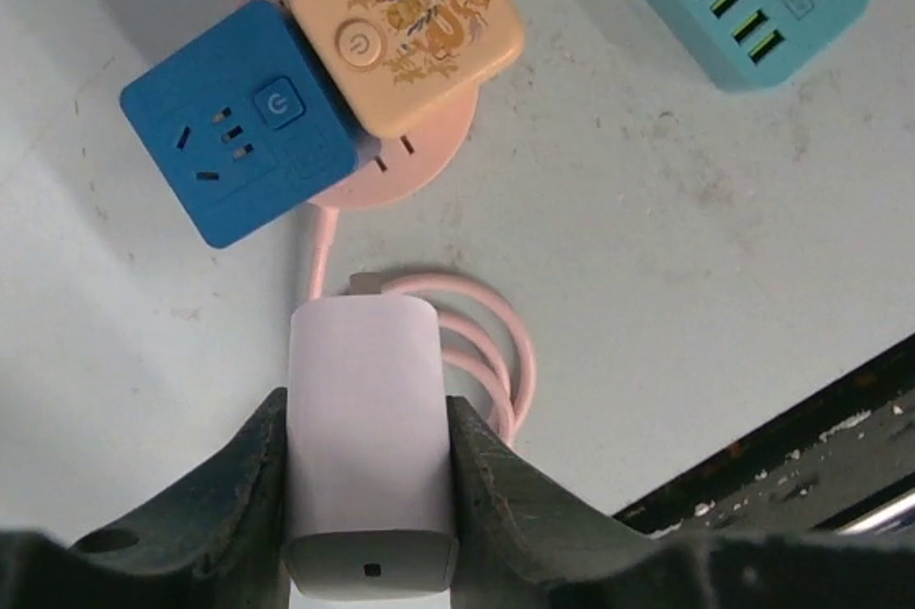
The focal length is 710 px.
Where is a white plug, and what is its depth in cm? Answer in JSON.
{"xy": [368, 524], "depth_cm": 10.7}
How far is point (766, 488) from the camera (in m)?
0.332
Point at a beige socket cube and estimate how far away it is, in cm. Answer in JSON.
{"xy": [398, 2], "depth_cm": 20.5}
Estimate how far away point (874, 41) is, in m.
0.274
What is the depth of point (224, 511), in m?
0.085
